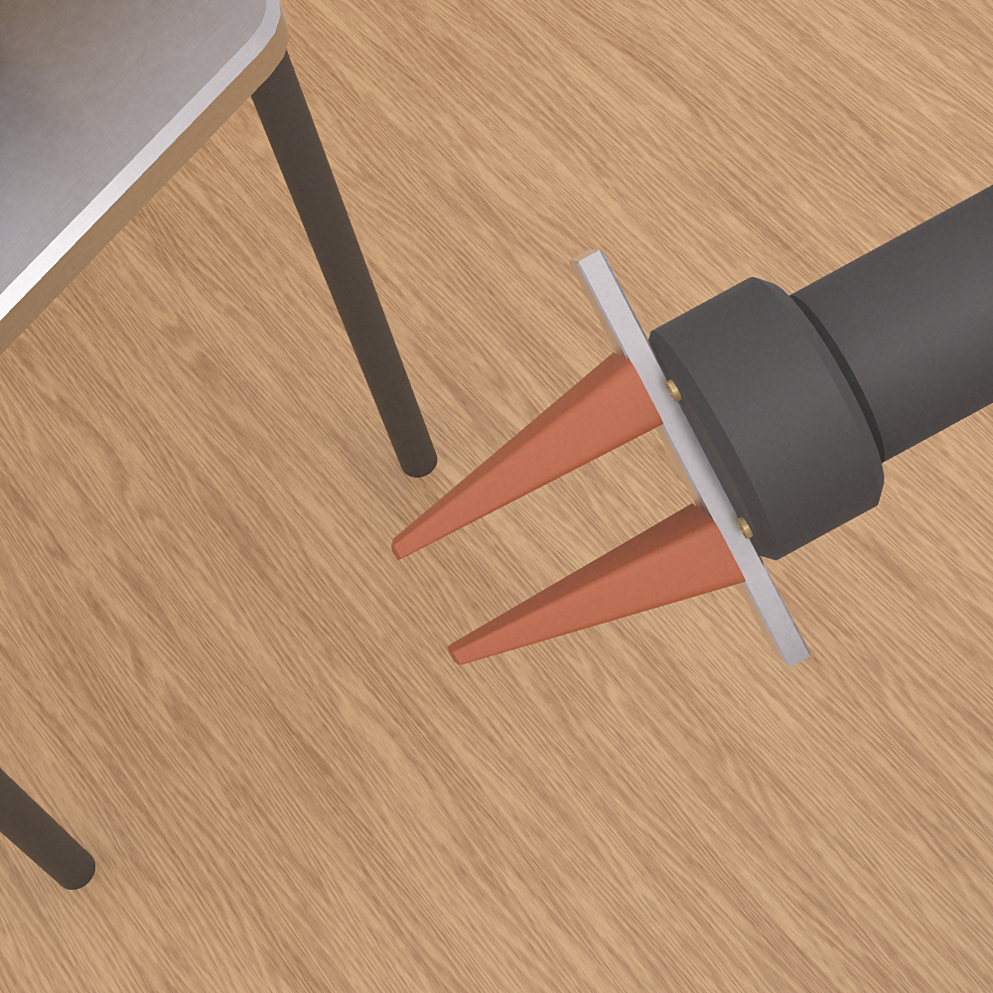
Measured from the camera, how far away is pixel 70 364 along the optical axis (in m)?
1.478

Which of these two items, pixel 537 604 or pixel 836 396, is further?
pixel 537 604

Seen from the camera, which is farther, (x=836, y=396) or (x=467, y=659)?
(x=467, y=659)

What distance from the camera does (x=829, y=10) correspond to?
1.534 metres

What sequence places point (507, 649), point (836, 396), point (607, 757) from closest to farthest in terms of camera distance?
1. point (836, 396)
2. point (507, 649)
3. point (607, 757)

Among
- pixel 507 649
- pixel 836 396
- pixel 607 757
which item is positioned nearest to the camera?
pixel 836 396

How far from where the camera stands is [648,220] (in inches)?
57.27

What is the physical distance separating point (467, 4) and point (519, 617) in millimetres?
1283

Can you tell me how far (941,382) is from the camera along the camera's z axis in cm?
39.3

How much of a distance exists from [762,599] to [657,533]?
0.027 meters

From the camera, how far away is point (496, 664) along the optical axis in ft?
4.205

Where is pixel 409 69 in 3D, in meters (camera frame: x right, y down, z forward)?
(-0.074, -0.364, 1.580)

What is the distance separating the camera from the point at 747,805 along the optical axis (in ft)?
3.939

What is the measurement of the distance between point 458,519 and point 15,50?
2.281ft

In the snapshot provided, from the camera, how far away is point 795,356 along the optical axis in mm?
384

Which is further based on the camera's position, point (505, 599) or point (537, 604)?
point (505, 599)

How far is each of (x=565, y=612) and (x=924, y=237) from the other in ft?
0.368

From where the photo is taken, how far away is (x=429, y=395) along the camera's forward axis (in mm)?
1405

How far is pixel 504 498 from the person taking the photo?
0.401 m

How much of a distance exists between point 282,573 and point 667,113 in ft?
1.631

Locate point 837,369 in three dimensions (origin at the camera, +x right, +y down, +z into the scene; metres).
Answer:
(0.071, -0.026, 0.385)

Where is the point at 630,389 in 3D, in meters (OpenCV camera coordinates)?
(0.028, -0.023, 0.394)

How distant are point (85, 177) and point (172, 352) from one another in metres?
0.526
